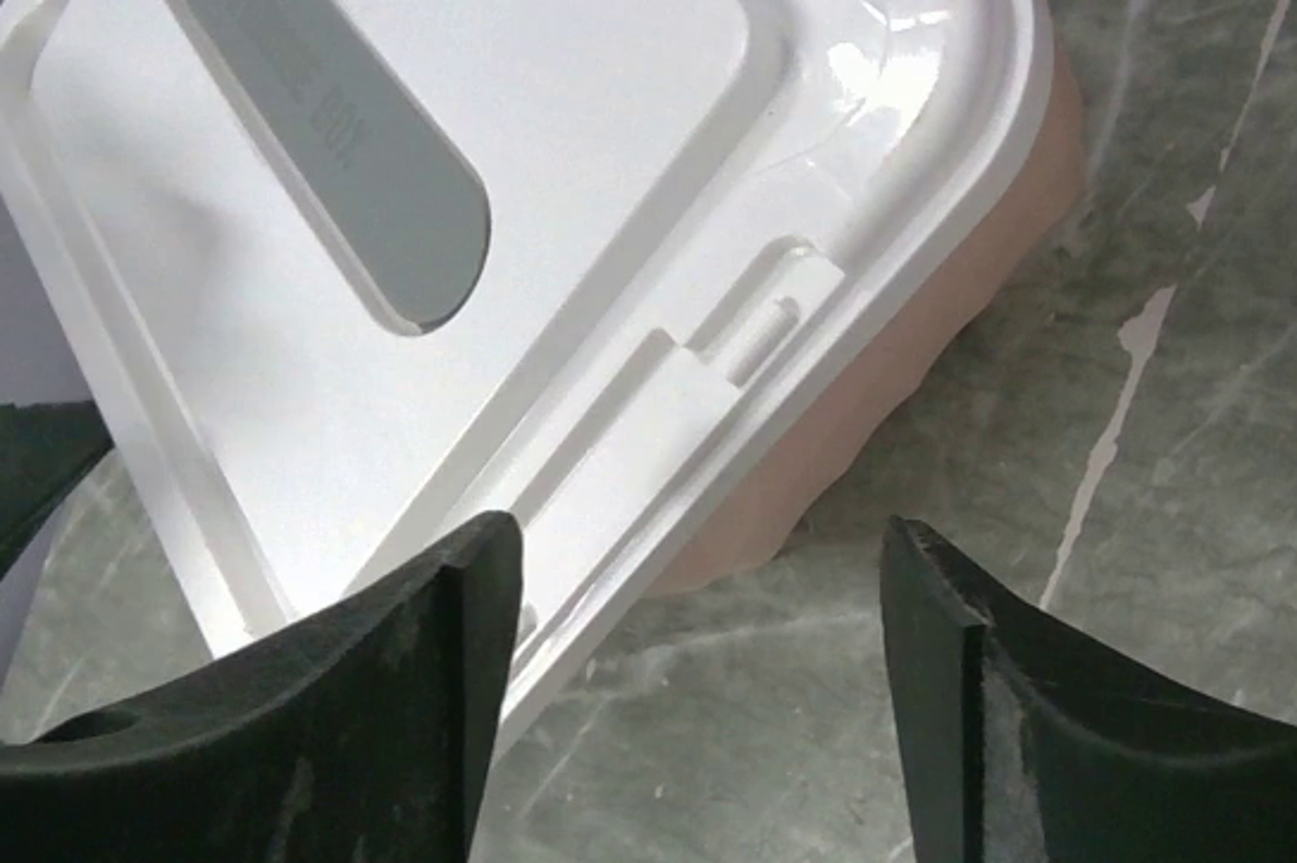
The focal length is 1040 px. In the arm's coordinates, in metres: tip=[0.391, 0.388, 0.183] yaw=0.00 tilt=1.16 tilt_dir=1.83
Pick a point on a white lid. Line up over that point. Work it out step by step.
White lid: at (611, 91)
Spot straight below the gripper: (1027, 594)
Offset right in the image ≈ -0.027 m
Offset up in the image ≈ 0.085 m
Image right, in the arm's axes = (cos(yaw), sin(yaw)) = (cos(0.00), sin(0.00)) = (1.000, 0.000)
Image up, in the arm's axes = (-sin(yaw), cos(yaw)) = (0.000, 1.000)
Move = offset right × image right + offset up × image up = -0.027 × (1.000, 0.000) + 0.085 × (0.000, 1.000) = (-0.027, 0.085) m
Goal = tip + move = (0.391, 0.388) + (-0.027, 0.085) = (0.364, 0.473) m
Length of the move = √((-0.027)² + 0.085²) = 0.089 m
Lined up to begin with (within 0.02 m)? 0.089 ≥ 0.02, so no
